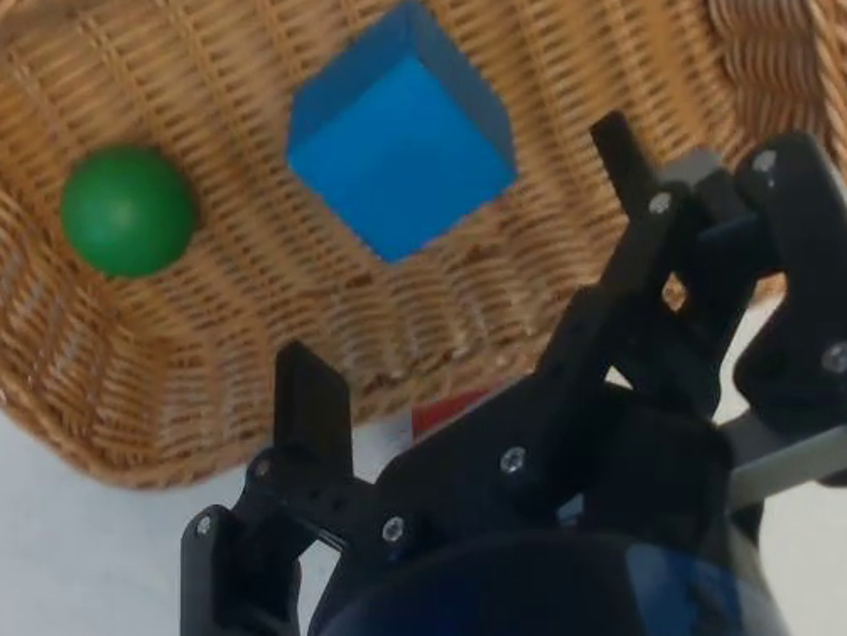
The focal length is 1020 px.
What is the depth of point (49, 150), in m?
0.354
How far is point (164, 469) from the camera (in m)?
0.388
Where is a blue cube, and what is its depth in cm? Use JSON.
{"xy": [400, 130], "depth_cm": 28.7}
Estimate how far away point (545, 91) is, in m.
0.338
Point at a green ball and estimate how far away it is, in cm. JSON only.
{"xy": [130, 215], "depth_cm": 32.5}
